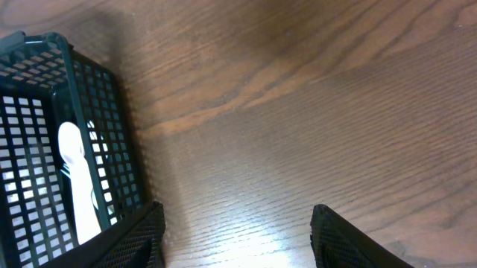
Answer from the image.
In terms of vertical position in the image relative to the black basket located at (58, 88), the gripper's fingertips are further down.
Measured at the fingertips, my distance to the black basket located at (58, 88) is 13.0 in.
